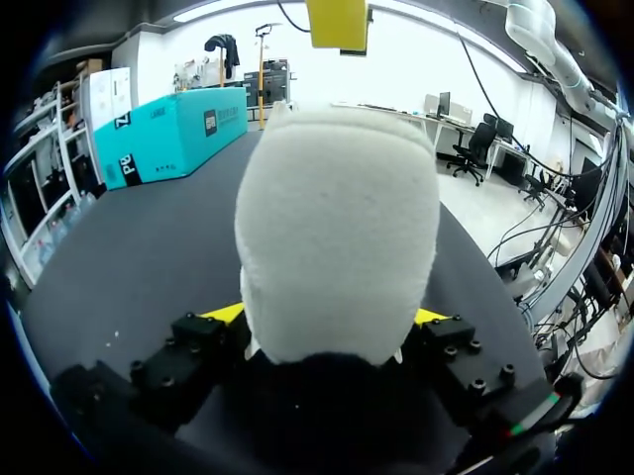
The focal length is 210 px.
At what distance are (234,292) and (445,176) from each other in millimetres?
3060

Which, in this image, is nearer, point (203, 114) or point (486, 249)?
point (203, 114)

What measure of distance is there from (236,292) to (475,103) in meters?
4.234

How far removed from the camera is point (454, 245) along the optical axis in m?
0.193

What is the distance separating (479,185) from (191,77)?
469.4cm

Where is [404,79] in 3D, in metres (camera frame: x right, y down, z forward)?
(1.234, -2.280, 2.310)

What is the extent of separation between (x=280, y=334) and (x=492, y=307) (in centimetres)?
17.8

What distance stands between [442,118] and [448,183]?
3.826 ft

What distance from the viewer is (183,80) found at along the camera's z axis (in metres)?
2.044

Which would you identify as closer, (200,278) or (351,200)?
(351,200)

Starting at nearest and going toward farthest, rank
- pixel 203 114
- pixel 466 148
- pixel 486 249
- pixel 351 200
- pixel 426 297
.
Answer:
pixel 351 200, pixel 426 297, pixel 203 114, pixel 486 249, pixel 466 148

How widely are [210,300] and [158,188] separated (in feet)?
0.937

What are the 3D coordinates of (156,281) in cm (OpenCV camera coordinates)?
(-14.5, 4.3, 13.6)

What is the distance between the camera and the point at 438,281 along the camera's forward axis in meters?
0.153

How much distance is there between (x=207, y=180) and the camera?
0.295 metres

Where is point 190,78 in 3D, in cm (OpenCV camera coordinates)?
(-201.5, -236.7, 205.4)

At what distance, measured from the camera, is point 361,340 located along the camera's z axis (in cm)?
6.0

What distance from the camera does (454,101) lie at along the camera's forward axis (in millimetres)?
2427

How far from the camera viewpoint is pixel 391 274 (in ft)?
0.177

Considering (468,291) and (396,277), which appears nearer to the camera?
(396,277)

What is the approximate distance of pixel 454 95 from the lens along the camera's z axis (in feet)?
7.744

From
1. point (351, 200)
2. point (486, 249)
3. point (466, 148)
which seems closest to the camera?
point (351, 200)

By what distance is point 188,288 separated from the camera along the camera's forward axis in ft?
0.449
